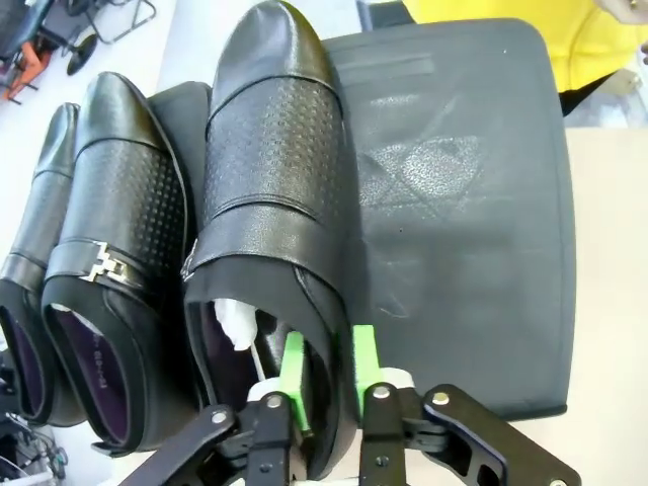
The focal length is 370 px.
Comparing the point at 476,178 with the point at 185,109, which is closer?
the point at 476,178

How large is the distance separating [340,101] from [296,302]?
0.120m

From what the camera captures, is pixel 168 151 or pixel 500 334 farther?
pixel 168 151

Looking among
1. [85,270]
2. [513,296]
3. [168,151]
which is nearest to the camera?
[85,270]

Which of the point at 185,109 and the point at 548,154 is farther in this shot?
the point at 185,109

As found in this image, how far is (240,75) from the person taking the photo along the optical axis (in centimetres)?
18.7

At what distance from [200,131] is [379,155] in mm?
124

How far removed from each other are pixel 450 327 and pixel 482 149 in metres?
0.106

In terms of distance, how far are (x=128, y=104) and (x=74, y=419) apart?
0.247 m

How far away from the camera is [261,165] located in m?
0.161

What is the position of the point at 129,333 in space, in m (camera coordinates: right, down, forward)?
(-0.110, 0.048, 0.183)

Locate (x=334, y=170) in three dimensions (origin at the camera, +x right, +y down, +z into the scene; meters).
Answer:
(0.005, -0.037, 0.174)

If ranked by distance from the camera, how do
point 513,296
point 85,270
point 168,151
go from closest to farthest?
point 85,270, point 513,296, point 168,151

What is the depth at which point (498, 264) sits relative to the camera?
0.197m

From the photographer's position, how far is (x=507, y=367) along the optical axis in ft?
0.660

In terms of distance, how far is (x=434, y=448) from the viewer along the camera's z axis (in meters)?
0.090

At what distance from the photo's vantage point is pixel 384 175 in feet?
0.684

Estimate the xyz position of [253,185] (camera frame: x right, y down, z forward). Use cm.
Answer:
(-3.1, -2.7, 15.7)

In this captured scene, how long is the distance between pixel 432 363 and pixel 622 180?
9.35 inches

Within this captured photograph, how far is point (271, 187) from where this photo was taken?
156 millimetres

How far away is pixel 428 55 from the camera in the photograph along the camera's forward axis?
191 mm

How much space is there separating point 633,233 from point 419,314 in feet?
0.713

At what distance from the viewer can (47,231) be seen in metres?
0.222
